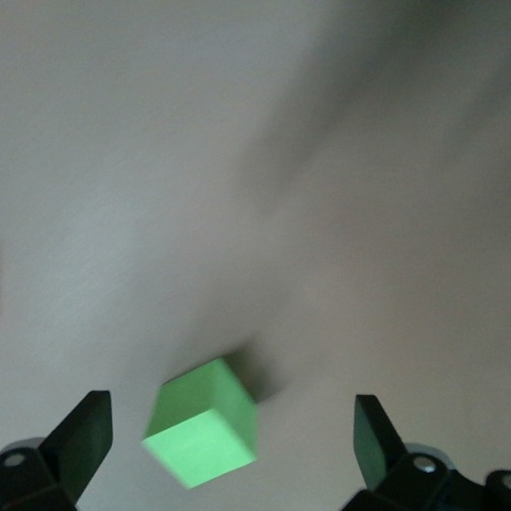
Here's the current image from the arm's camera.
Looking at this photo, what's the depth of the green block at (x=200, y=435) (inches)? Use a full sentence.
In this image, the depth of the green block at (x=200, y=435) is roughly 11.9 in.
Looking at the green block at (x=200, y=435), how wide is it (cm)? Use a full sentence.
Width-wise, the green block at (x=200, y=435) comes in at 9.5 cm.
